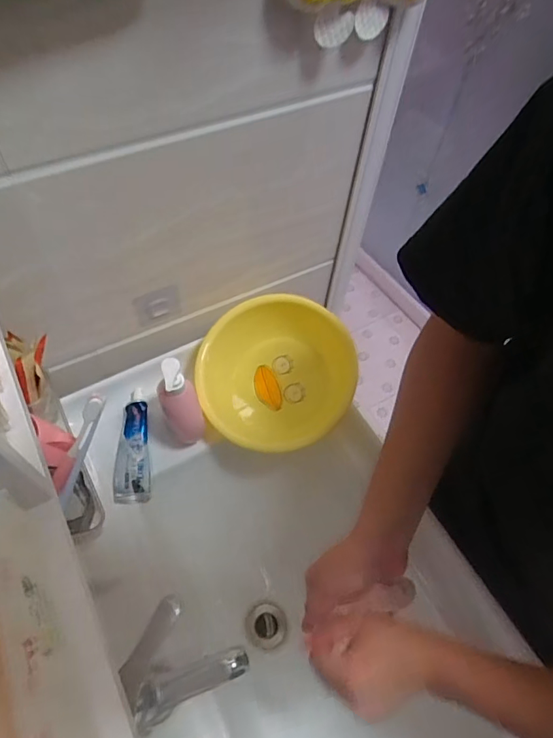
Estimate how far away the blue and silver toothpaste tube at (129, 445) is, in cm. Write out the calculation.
Opposite edges: (131, 401), (131, 504)
Physical size ≈ 15.0 cm
Size in the image = 504 - 401 = 103 px
Focal length ≈ 480 px
Distance = focal length × physical size / size in the image = 480 × 15.0 / 103 = 69.9 cm
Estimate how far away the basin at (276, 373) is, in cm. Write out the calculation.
Opposite edges: (194, 373), (358, 373)
Physical size ≈ 24.5 cm
Size in the image = 358 - 194 = 164 px
Distance = focal length × physical size / size in the image = 480 × 24.5 / 164 = 71.7 cm
